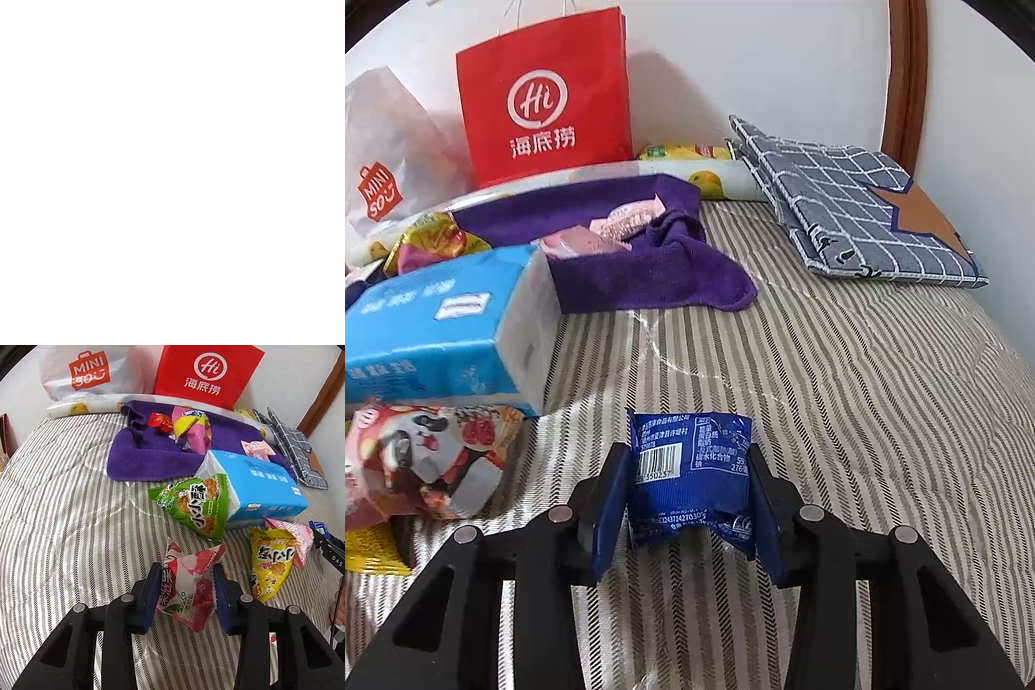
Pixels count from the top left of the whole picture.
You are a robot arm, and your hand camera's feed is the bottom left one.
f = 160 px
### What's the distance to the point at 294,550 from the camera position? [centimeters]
12.2 centimeters

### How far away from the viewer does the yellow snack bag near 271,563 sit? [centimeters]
13.8 centimeters

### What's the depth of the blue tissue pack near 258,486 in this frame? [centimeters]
15.8 centimeters

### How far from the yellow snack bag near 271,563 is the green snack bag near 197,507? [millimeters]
95 millimeters

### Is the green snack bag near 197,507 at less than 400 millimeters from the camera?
yes

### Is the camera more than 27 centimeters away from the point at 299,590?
no

